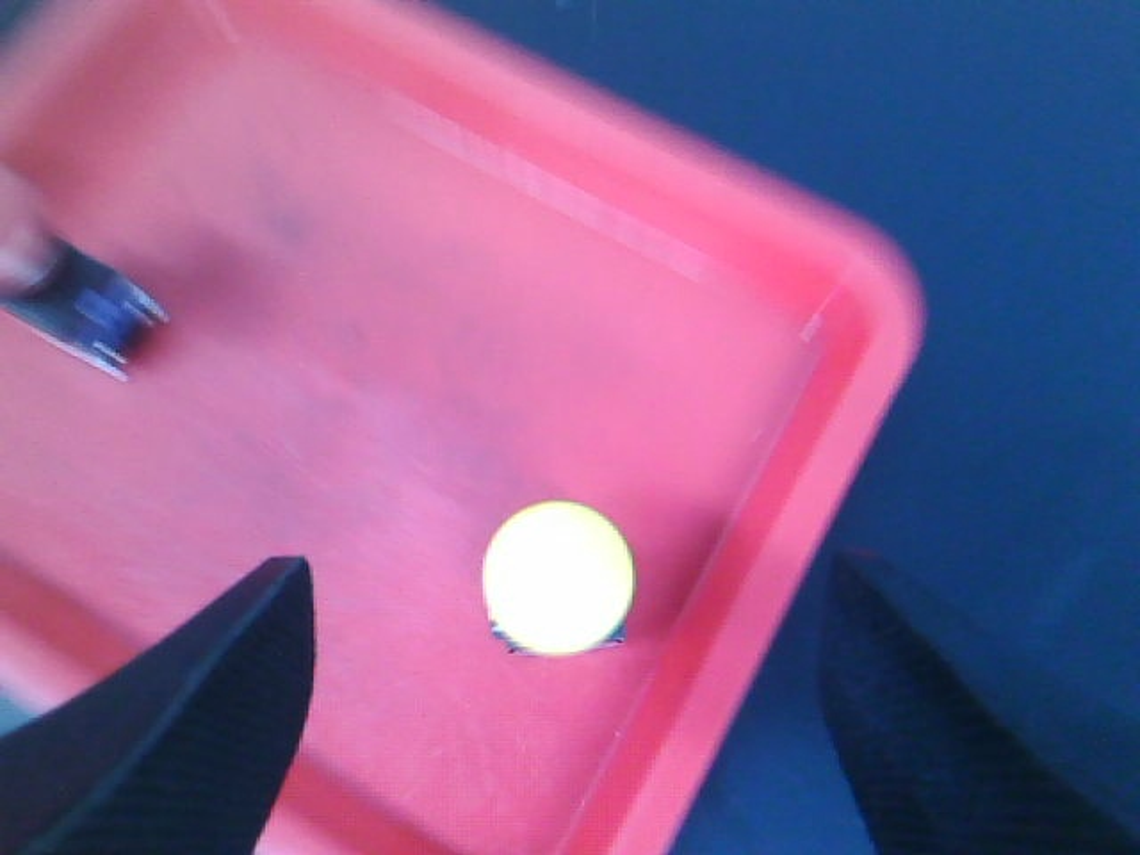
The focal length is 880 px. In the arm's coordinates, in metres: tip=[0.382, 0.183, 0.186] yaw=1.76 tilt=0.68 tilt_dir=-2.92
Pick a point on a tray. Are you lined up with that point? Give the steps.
Tray: pixel (465, 293)
Spot straight below the gripper: (567, 653)
Gap right in the picture ≈ -0.042 m
Gap up in the picture ≈ 0.138 m
Picture right, in the arm's axes = (cos(yaw), sin(yaw)) = (cos(1.76), sin(1.76)) = (-0.188, 0.982)
Picture up, in the arm's axes = (-sin(yaw), cos(yaw)) = (-0.982, -0.188)
Move = gap right · picture right + gap up · picture up = -0.042 · (-0.188, 0.982) + 0.138 · (-0.982, -0.188) = (-0.128, -0.067) m
New position = tip + move = (0.382, 0.183) + (-0.128, -0.067) = (0.254, 0.116) m
Distance to move = √((-0.128)² + (-0.067)²) = 0.144 m
Lined up (within 0.02 m)? 0.144 ≥ 0.02, so no
